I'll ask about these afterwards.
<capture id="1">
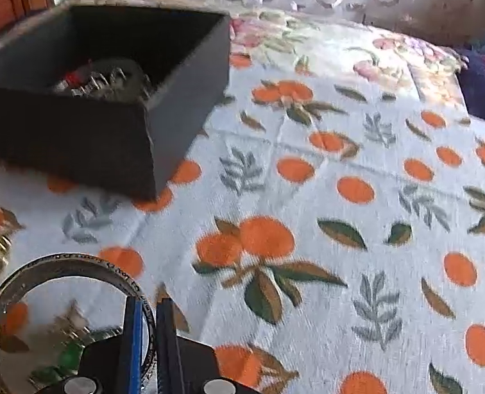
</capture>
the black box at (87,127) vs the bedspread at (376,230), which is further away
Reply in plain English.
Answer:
Comparing the bedspread at (376,230) and the black box at (87,127), the more distant object is the bedspread.
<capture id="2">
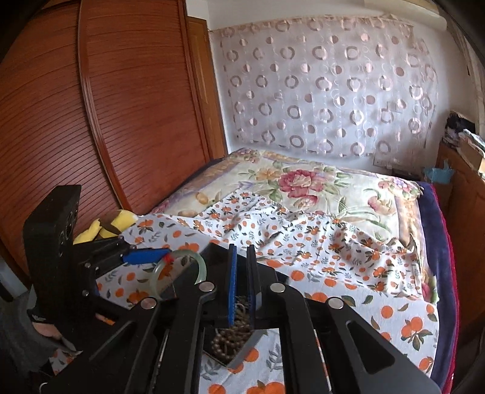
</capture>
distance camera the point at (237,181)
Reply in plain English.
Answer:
The scene depth at the point at (237,181) is 107.1 cm.
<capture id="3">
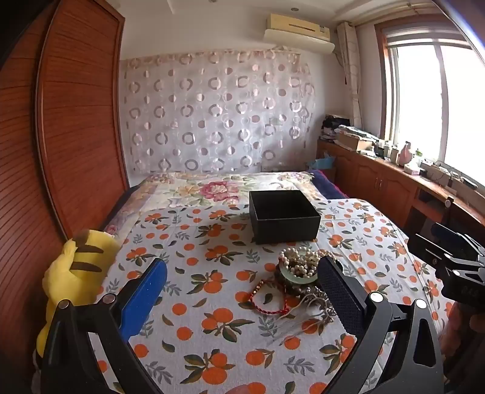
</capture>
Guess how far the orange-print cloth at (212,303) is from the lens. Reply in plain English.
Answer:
The distance between the lens and the orange-print cloth at (212,303) is 23.9 cm.
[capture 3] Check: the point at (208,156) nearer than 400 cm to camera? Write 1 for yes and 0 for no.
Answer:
1
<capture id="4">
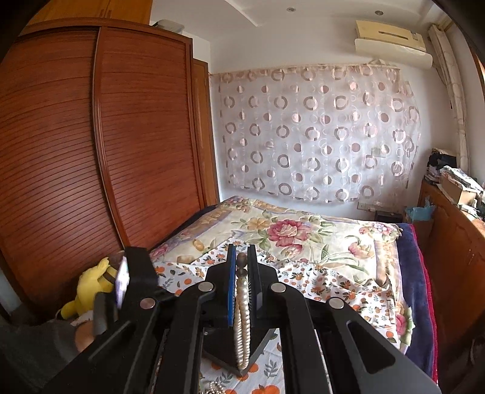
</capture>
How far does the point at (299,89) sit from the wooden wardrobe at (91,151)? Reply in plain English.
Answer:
The distance separating the wooden wardrobe at (91,151) and the point at (299,89) is roughly 187.1 cm.
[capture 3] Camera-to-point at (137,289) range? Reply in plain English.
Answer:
The point at (137,289) sits 7.1 cm from the camera.
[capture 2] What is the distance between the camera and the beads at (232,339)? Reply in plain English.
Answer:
The beads at (232,339) lie at roughly 18.5 cm from the camera.
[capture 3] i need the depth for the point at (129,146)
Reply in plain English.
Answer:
The camera is separated from the point at (129,146) by 189.1 cm.
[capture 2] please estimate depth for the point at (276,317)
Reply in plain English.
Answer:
Relative to the camera, the point at (276,317) sits at a depth of 6.6 cm.
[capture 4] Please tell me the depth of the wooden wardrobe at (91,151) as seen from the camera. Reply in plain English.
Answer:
Along the camera's viewing axis, the wooden wardrobe at (91,151) is 66.9 cm out.
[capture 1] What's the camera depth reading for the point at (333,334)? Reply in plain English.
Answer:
The camera sees the point at (333,334) at a depth of 14.9 cm.
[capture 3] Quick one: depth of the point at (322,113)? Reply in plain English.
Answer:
Along the camera's viewing axis, the point at (322,113) is 203.2 cm out.
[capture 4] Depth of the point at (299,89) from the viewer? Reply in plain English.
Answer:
The scene depth at the point at (299,89) is 160.1 cm.
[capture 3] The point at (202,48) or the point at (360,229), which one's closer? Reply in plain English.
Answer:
In the comparison between the point at (360,229) and the point at (202,48), the closer to the camera is the point at (360,229).
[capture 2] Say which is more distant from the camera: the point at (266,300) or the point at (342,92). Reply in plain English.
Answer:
Comparing the point at (266,300) with the point at (342,92), the object at greater depth is the point at (342,92).
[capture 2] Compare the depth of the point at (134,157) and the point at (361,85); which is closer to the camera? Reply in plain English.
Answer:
Of the point at (134,157) and the point at (361,85), the shallower in depth is the point at (134,157).
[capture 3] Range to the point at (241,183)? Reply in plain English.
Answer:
The scene depth at the point at (241,183) is 135.8 cm.
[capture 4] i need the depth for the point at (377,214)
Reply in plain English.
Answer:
The point at (377,214) appears at a camera distance of 160.3 cm.
